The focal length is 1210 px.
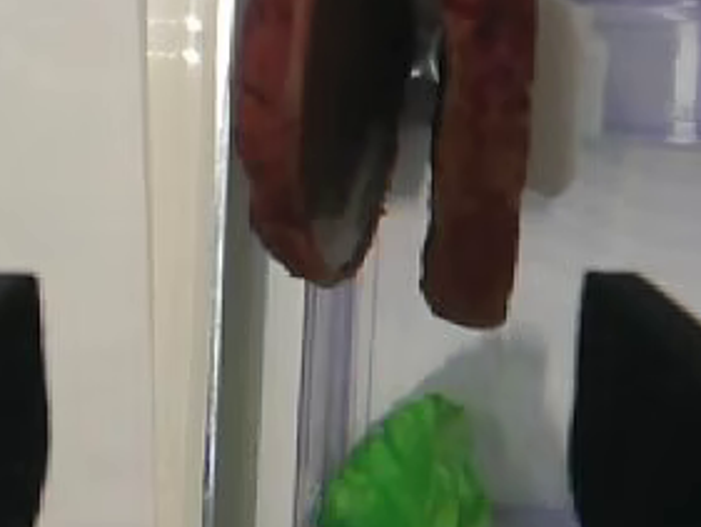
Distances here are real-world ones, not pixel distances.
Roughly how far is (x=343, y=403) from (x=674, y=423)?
0.709ft

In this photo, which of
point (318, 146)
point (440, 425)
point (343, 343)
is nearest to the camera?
point (318, 146)

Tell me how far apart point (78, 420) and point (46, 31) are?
0.323ft

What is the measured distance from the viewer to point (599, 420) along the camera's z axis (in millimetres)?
116

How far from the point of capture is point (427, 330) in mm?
304

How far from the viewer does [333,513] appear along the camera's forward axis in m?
0.31

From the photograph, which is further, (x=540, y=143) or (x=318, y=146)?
(x=540, y=143)

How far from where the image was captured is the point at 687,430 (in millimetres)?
95

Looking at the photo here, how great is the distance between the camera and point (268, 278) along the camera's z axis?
0.30 m

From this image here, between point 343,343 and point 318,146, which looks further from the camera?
point 343,343

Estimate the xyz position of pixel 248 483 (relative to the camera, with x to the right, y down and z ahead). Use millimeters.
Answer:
(-26, 55, 317)

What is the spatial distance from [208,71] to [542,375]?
0.11 meters

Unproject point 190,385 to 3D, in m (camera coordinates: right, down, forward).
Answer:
(-0.040, 0.030, 0.309)

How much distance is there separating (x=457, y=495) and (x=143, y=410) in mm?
85

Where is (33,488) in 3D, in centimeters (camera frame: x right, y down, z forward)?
(-3.0, 2.1, 12.0)

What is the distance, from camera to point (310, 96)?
197 mm

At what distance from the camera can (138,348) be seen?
308 mm

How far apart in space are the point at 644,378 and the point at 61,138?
217mm

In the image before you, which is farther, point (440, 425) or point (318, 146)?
point (440, 425)

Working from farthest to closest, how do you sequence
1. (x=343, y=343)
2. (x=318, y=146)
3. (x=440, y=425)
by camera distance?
(x=343, y=343) > (x=440, y=425) > (x=318, y=146)

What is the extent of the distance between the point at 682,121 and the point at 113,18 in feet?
0.45

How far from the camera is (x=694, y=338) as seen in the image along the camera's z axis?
0.348 ft

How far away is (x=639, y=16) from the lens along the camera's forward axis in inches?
10.96
